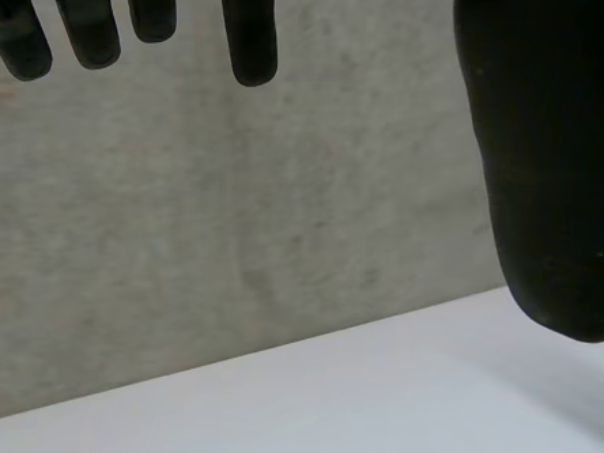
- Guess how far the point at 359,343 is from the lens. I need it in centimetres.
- About 77.2cm
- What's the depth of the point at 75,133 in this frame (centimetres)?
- About 64.0cm
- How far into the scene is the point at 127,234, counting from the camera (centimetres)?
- About 68.4cm
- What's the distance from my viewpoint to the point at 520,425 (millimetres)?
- About 542mm
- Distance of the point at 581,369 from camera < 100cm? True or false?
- True
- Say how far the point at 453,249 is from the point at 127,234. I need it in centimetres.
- About 51.1cm
